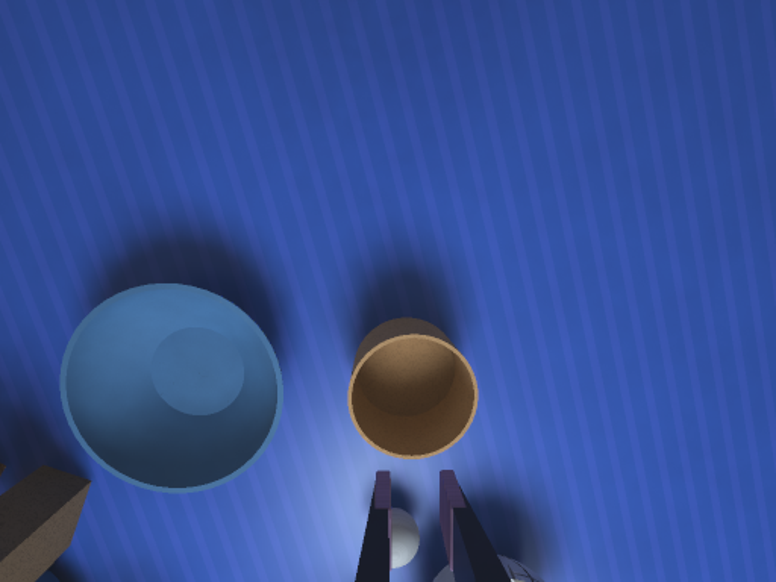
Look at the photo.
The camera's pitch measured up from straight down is 8 degrees.
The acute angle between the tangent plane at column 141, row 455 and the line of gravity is 36 degrees.
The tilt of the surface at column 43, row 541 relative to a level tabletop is 90 degrees.
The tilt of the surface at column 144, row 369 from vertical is 56 degrees.
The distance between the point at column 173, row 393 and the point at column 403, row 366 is 19 centimeters.
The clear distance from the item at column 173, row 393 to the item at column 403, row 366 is 5 centimeters.
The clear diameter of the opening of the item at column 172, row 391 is 15 centimeters.
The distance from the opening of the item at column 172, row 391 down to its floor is 4 centimeters.
